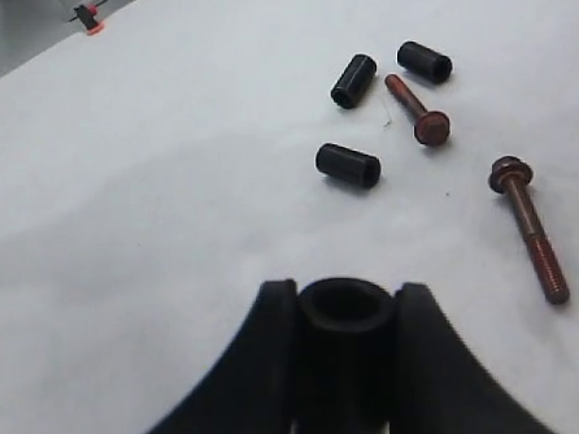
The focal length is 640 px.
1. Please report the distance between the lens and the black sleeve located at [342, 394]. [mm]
104 millimeters
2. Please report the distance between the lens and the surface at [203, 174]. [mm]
405 millimeters
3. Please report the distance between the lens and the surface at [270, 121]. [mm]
414 millimeters
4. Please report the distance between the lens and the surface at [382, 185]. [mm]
335 millimeters
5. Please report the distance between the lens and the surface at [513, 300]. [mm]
261 millimeters
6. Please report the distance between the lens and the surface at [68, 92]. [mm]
561 millimeters
